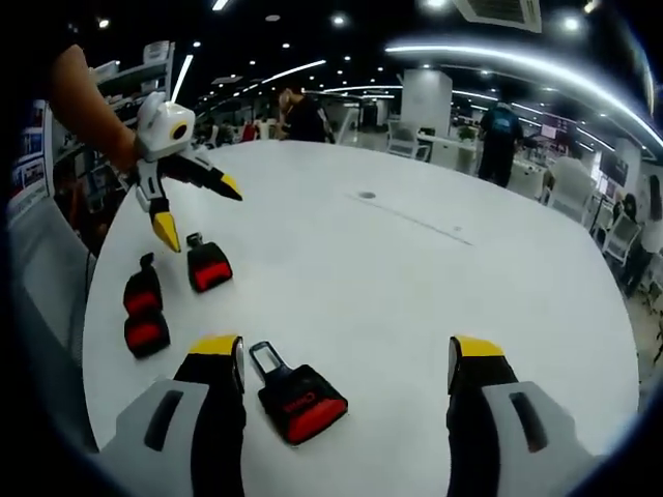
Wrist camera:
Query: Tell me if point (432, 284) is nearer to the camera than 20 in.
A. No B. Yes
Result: B
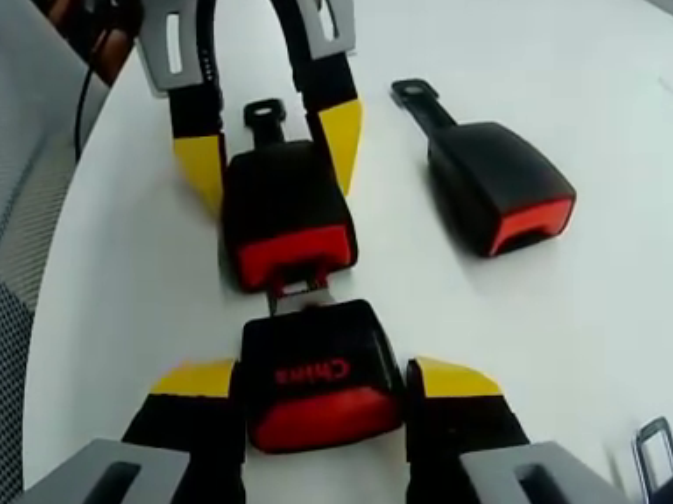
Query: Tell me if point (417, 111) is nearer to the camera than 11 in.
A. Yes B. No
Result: A
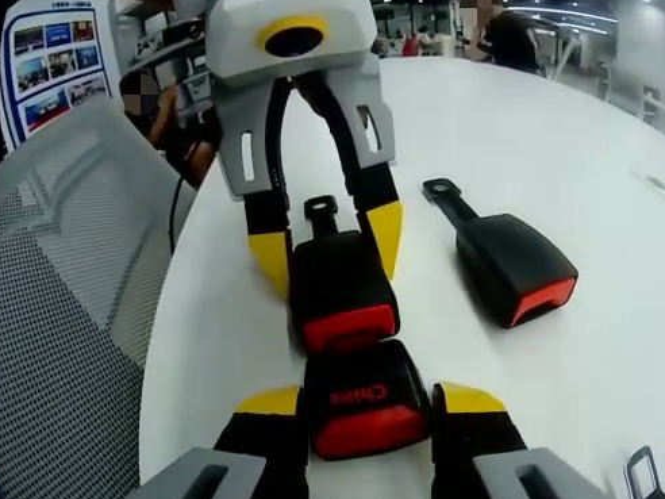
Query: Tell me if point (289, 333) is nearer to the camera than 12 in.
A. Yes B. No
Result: A
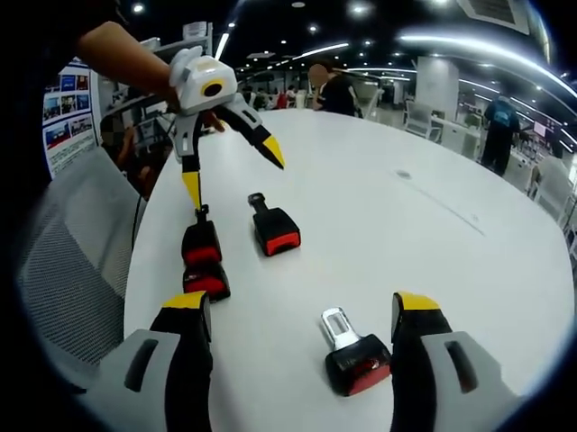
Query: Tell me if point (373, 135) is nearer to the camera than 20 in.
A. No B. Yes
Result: A
